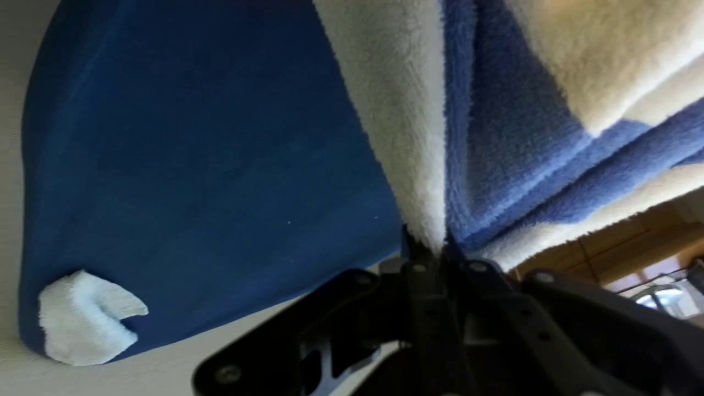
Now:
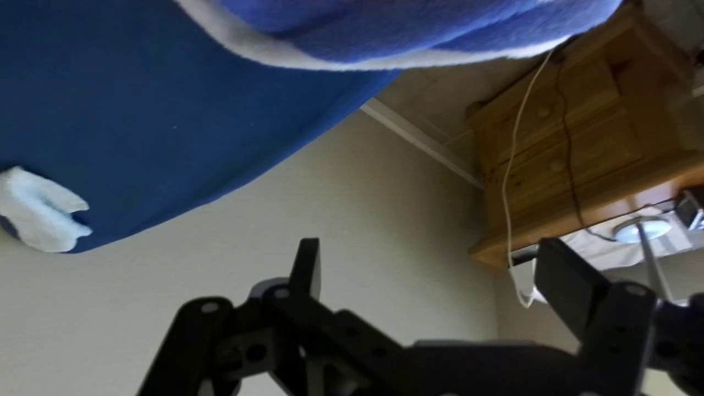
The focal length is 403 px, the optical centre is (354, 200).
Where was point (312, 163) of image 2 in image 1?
hidden
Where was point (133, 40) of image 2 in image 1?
[289, 139]
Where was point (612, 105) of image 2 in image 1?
hidden
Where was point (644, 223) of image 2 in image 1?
[658, 293]
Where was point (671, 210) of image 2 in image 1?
[683, 278]
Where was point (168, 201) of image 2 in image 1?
[244, 300]
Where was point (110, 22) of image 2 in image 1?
[273, 122]
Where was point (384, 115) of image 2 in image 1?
hidden
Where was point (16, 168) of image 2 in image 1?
[82, 272]
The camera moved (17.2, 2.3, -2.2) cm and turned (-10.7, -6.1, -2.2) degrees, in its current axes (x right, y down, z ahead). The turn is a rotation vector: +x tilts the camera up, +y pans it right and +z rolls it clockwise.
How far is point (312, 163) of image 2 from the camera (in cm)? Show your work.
In image 1: hidden, so can't triangulate
Depth by eye ≈ 130.4 cm
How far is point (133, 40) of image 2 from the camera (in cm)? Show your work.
In image 1: (289, 139)
Lens distortion: small
Without the rotation = (289, 139) rotated by (10.7, 6.1, 2.2) degrees = (334, 58)
Shift in x = 334 − 133 = 201 px
Pixels from centre = 334 − 354 = -20 px
Depth = (focal length × move right − pixels from centre × move ahead) ÷ shift = (403 × 17.2 − (-20) × (-2.2)) ÷ 201 = (6931.6 − 44) ÷ 201 = 6887.6 ÷ 201 = 34.3 cm
